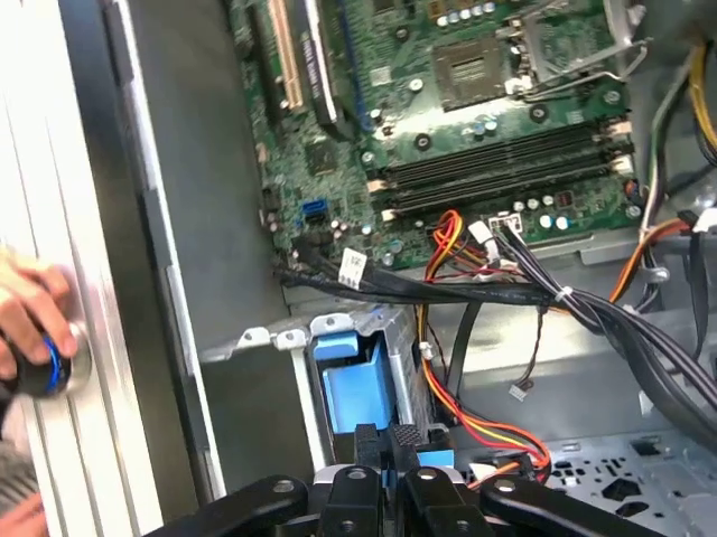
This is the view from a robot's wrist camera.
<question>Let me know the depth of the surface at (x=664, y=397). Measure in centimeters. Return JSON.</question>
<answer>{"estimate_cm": 18}</answer>
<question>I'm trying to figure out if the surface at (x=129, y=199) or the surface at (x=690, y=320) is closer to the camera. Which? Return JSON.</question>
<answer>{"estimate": "surface at (x=129, y=199)"}</answer>
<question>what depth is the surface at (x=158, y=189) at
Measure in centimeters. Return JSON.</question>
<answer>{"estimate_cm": 18}</answer>
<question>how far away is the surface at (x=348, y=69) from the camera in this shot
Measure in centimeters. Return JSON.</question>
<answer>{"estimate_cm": 29}</answer>
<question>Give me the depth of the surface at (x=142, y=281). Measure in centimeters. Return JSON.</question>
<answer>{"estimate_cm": 17}</answer>
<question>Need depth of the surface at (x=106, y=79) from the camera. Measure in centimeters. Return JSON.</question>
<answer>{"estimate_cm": 17}</answer>
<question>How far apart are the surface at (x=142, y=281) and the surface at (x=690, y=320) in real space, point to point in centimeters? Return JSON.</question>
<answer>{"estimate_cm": 26}</answer>
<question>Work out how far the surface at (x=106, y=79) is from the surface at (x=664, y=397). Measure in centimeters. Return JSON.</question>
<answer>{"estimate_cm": 26}</answer>
